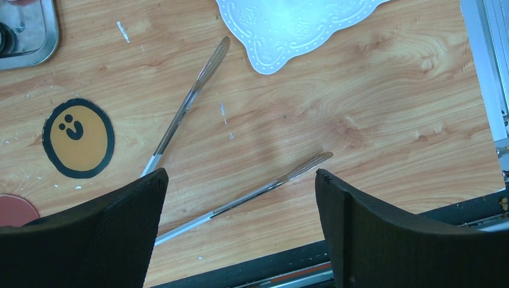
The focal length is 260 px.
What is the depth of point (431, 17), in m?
0.290
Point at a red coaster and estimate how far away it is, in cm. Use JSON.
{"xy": [18, 212], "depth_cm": 30.0}
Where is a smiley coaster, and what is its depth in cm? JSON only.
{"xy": [78, 135], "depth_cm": 29.6}
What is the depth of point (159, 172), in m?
0.137
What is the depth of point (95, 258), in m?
0.080
